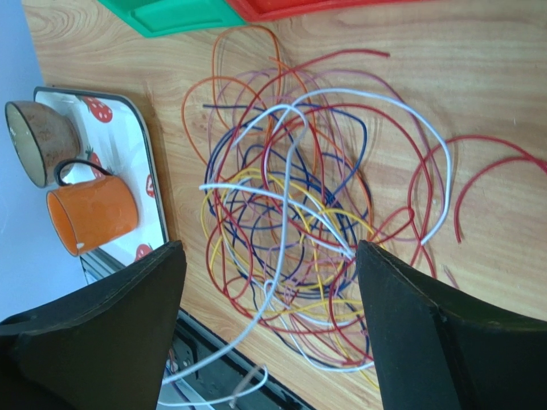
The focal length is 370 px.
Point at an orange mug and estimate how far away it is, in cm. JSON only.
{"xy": [92, 205], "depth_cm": 44.9}
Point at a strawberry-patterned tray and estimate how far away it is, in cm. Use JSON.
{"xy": [105, 115], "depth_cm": 46.7}
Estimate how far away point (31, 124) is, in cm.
48.8
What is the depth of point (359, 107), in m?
0.23
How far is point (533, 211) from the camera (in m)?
0.18
